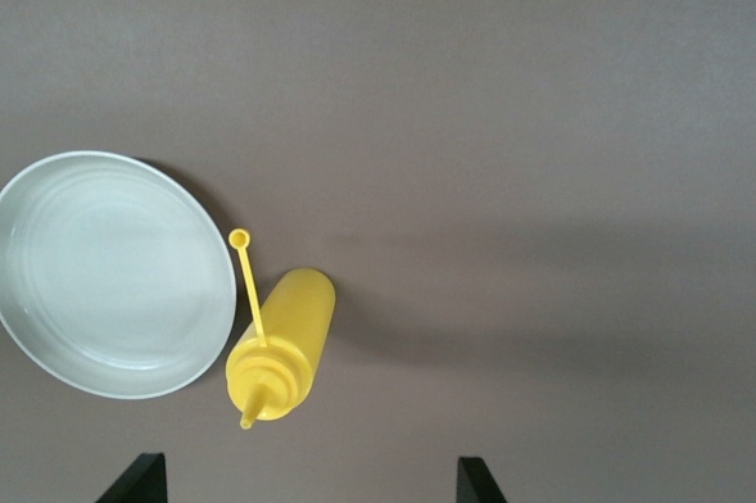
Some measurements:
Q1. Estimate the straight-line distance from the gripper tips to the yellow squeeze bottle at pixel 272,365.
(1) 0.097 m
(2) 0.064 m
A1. 1

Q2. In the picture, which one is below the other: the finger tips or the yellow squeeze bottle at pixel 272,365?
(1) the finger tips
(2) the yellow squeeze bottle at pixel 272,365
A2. 1

